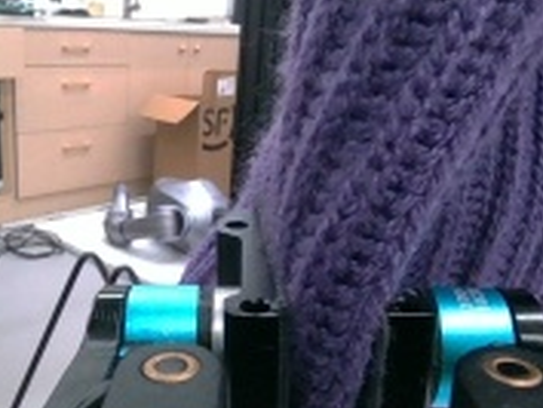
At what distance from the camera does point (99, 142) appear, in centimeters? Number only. 306.4
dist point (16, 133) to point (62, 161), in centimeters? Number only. 26.1
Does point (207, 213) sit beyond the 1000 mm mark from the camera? Yes
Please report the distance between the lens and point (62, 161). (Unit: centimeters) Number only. 293.1
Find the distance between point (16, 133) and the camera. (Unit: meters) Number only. 2.728
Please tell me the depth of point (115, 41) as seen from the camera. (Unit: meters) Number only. 3.021
